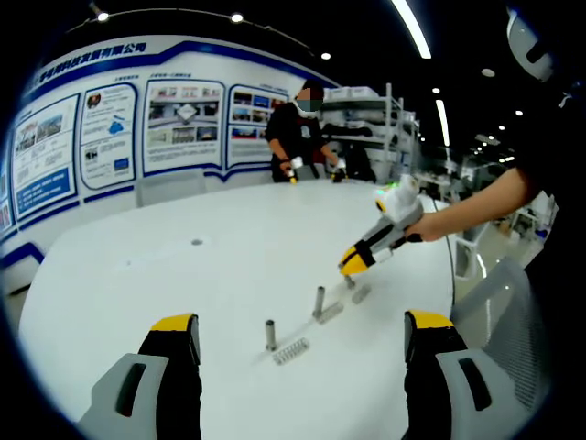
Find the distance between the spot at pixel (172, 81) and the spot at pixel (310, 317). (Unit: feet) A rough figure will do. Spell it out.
Eight feet
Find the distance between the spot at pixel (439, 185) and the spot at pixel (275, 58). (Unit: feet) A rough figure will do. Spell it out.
Fourteen feet
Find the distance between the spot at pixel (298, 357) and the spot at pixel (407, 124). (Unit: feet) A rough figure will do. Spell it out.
Twelve feet
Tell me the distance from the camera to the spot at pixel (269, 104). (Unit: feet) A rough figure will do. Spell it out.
Eight feet
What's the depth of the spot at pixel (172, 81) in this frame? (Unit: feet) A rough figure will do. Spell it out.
Four feet
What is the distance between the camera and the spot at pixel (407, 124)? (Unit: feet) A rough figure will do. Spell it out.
Eight feet
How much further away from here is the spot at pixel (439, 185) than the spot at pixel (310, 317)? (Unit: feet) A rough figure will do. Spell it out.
Eleven feet
